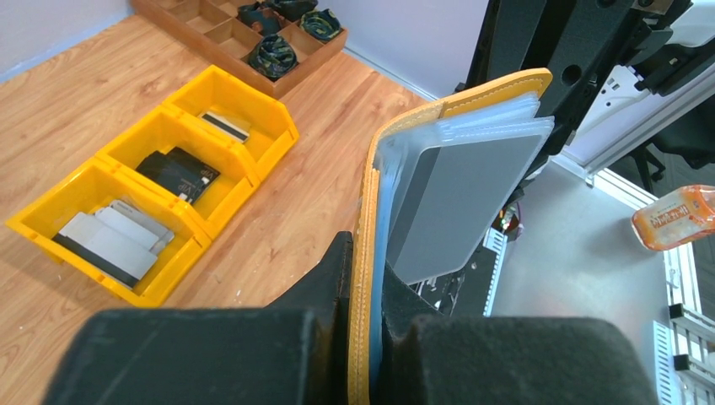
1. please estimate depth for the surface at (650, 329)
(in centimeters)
I'd estimate 70.0 cm.
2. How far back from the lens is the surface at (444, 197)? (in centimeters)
13.5 cm or so.
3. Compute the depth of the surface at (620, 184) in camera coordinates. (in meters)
Roughly 0.903 m from the viewpoint.
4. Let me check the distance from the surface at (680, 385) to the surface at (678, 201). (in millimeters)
Approximately 353 mm.
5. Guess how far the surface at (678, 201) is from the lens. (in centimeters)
73.8 cm.
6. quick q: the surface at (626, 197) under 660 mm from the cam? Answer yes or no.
No
